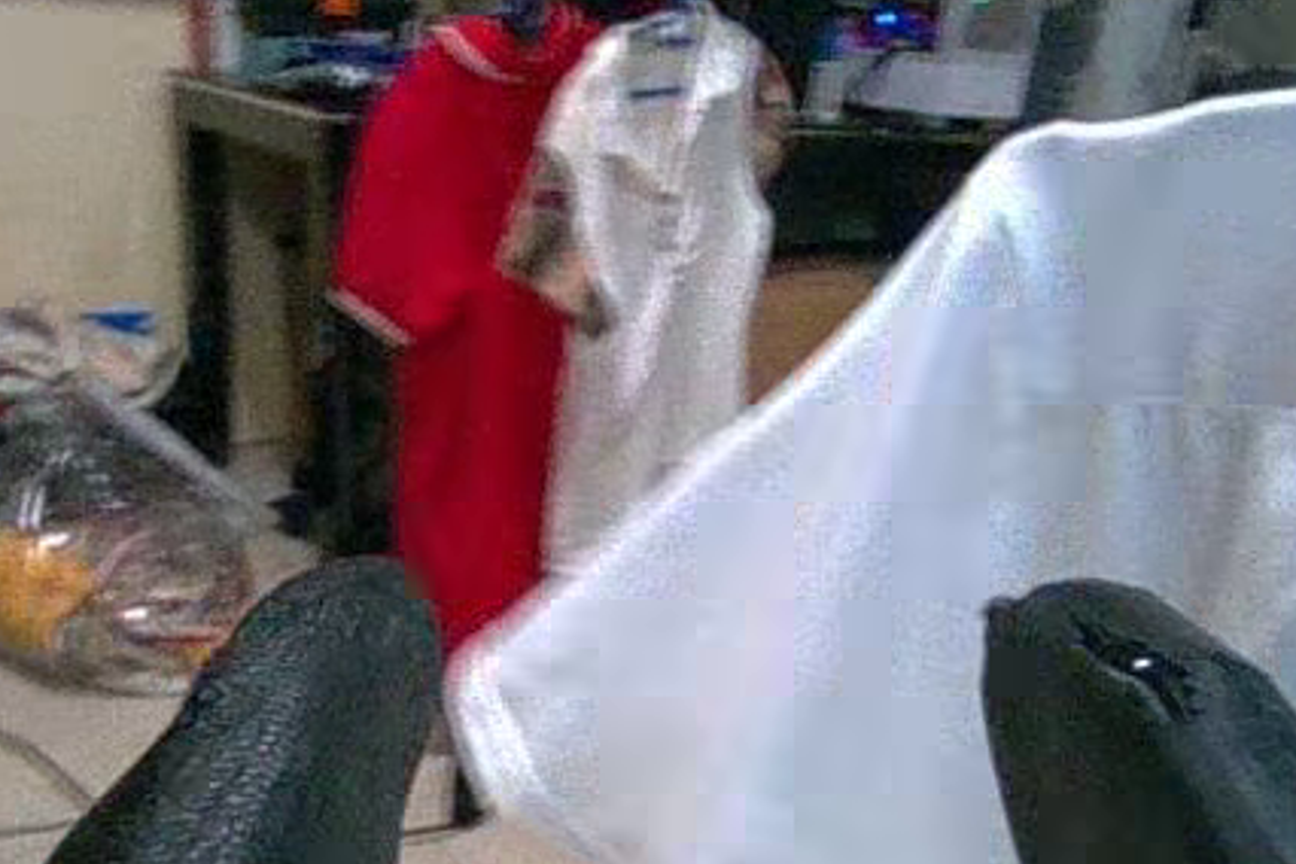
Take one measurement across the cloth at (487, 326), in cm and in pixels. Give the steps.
Actual span ≈ 20.6 cm
Opposite edges: (347, 312), (565, 334)
Span in pixels = √((565 - 347)² + (334 - 312)²) = 219 px
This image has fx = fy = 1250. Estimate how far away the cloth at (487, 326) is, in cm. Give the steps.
Distance from the camera = focal length × actual span / span in pixels = 1250 × 20.6 / 219 = 117.6 cm
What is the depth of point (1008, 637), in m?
0.101
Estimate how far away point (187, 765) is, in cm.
6.9
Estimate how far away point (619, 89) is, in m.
1.108
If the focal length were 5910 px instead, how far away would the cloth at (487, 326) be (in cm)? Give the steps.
Distance from the camera = focal length × actual span / span in pixels = 5910 × 20.6 / 219 = 555.9 cm
